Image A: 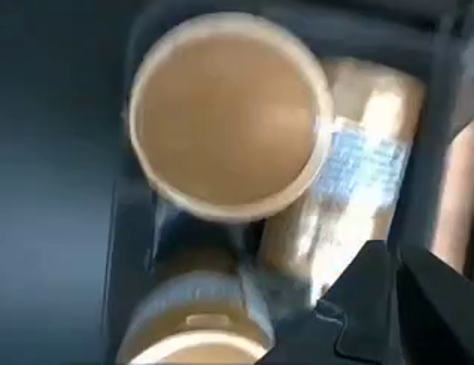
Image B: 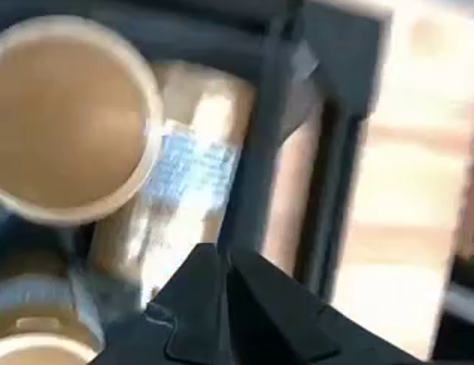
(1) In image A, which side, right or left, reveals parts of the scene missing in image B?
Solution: left
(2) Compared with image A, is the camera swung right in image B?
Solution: yes
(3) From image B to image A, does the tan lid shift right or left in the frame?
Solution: right
